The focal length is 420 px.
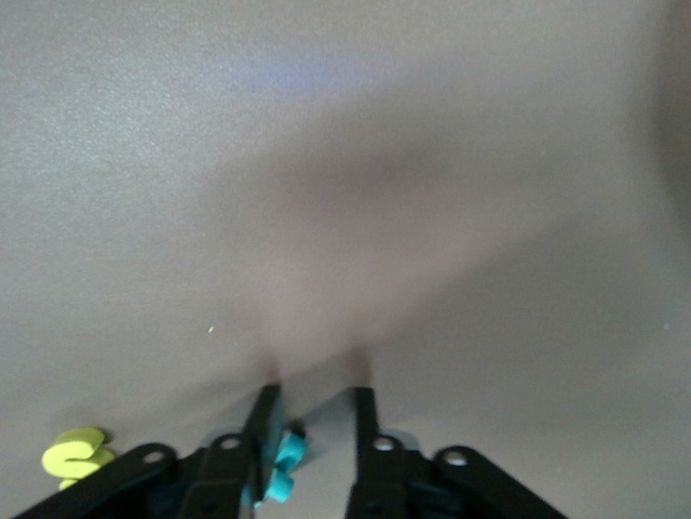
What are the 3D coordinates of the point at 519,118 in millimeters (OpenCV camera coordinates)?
(56, -46, 135)

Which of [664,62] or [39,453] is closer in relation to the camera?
[664,62]

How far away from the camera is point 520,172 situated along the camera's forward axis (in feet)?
0.458

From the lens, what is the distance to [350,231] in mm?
142

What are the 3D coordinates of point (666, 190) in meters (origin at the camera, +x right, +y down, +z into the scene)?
(0.110, -0.024, 0.143)

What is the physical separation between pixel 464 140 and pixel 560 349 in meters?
0.088

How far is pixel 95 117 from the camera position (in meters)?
0.129

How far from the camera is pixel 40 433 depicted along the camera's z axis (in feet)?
0.517

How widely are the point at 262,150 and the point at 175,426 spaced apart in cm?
10.9

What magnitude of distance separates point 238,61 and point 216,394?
4.57 inches

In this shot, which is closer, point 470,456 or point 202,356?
point 470,456

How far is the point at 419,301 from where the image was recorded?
0.150 meters

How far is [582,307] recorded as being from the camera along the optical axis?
0.154 m

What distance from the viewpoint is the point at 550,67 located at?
13.1 cm

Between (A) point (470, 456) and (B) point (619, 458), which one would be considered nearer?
(A) point (470, 456)

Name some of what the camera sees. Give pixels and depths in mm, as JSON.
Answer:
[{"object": "teal letter", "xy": [284, 466], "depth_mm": 155}]

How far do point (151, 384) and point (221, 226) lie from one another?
0.067 meters

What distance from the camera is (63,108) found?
128 mm
